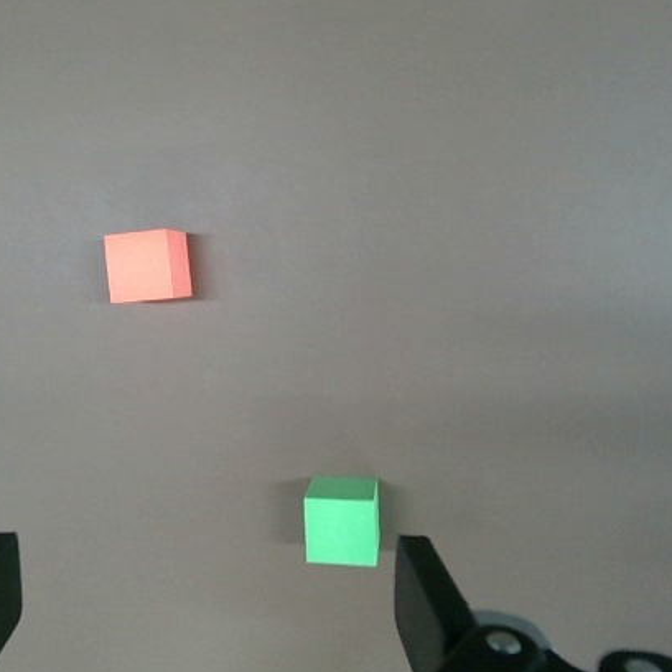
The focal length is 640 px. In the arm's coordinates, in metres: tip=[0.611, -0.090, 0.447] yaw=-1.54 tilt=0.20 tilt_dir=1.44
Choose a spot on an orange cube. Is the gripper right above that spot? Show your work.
Orange cube: pixel (149, 266)
Spot straight below the gripper: (332, 368)
Gap right in the image ~ -0.157 m
Gap up in the image ~ 0.100 m
Image right, in the arm's axes = (cos(yaw), sin(yaw)) = (cos(-1.54), sin(-1.54)) = (0.031, -1.000)
Image up, in the arm's axes = (-sin(yaw), cos(yaw)) = (1.000, 0.031)
Move = gap right * image right + gap up * image up = -0.157 * (0.031, -1.000) + 0.100 * (1.000, 0.031) = (0.095, 0.160) m
Goal = tip + move = (0.611, -0.090) + (0.095, 0.160) = (0.706, 0.070) m
Distance to move = sqrt(0.095**2 + 0.160**2) = 0.186 m
Lined up (within 0.02 m)? 0.186 >= 0.02, so no
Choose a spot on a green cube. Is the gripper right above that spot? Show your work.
Green cube: pixel (343, 519)
Spot straight below the gripper: (332, 368)
Gap right in the image ~ 0.012 m
Gap up in the image ~ -0.126 m
Image right, in the arm's axes = (cos(yaw), sin(yaw)) = (cos(-1.54), sin(-1.54)) = (0.031, -1.000)
Image up, in the arm's axes = (-sin(yaw), cos(yaw)) = (1.000, 0.031)
Move = gap right * image right + gap up * image up = 0.012 * (0.031, -1.000) + (-0.126) * (1.000, 0.031) = (-0.126, -0.016) m
Goal = tip + move = (0.611, -0.090) + (-0.126, -0.016) = (0.485, -0.106) m
Distance to move = sqrt((-0.126)**2 + (-0.016)**2) = 0.127 m
Lined up (within 0.02 m)? 0.127 >= 0.02, so no
